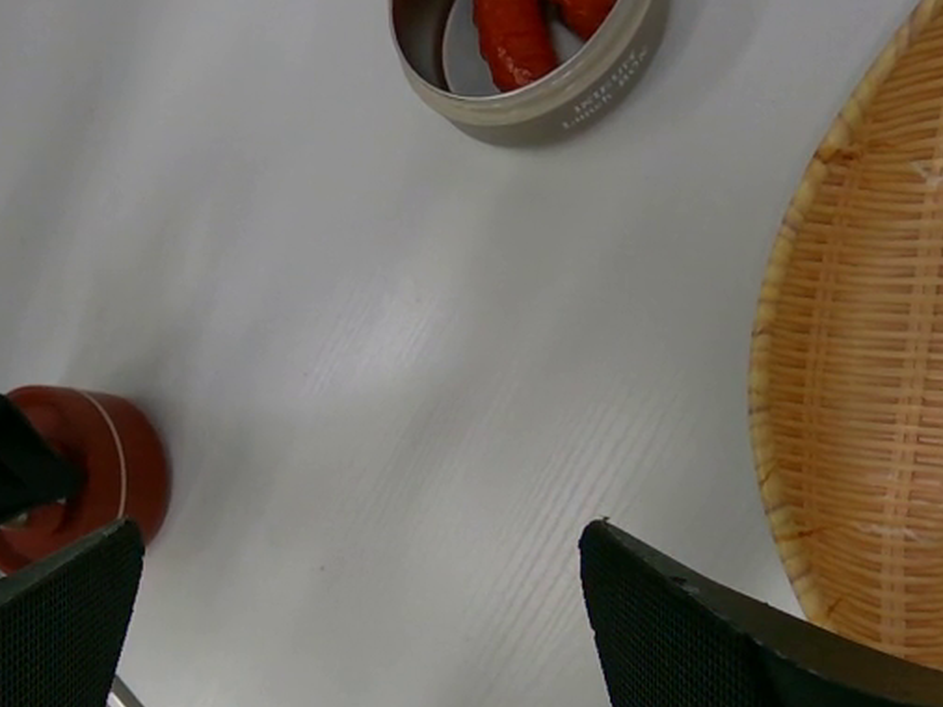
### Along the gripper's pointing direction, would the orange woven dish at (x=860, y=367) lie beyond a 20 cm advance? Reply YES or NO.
NO

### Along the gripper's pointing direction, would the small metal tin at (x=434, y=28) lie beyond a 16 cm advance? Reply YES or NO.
YES

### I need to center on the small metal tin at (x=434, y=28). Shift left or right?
Right

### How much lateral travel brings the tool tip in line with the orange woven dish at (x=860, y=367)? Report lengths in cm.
Right: 18.5 cm

